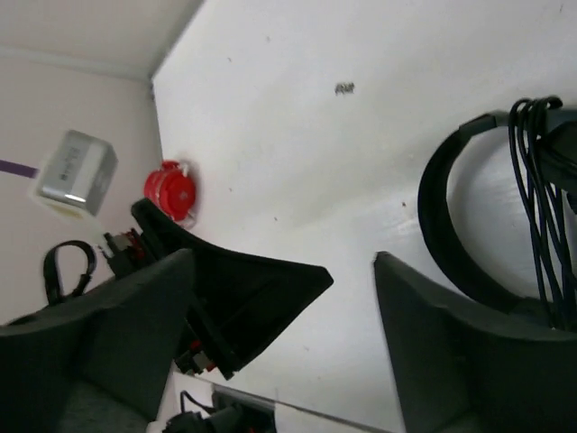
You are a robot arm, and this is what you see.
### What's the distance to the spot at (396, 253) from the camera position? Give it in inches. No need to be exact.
Approximately 14in.

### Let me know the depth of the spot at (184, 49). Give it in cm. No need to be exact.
Approximately 71cm.

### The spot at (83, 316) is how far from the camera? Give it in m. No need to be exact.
Approximately 0.08m.

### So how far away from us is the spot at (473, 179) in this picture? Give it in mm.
Approximately 304mm.

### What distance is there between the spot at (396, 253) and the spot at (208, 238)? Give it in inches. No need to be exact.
Approximately 16in.

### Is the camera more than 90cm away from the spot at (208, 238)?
Nope.

